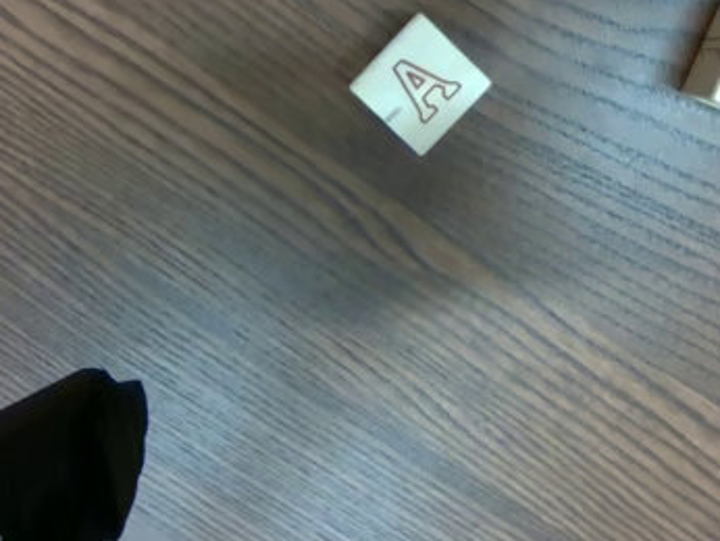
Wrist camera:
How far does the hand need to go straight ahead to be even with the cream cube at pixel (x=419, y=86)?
Looks like 11.4 centimetres.
